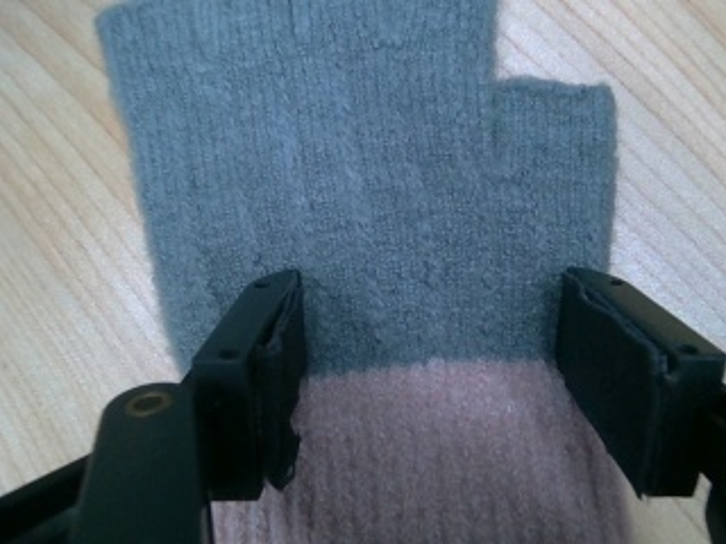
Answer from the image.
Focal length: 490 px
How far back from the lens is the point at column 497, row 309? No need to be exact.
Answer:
11 cm.
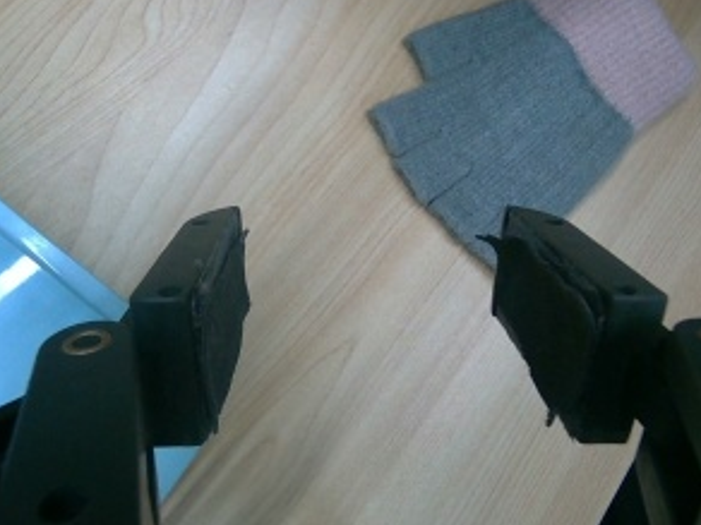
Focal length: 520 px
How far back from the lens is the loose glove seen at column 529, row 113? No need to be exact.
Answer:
24 cm.
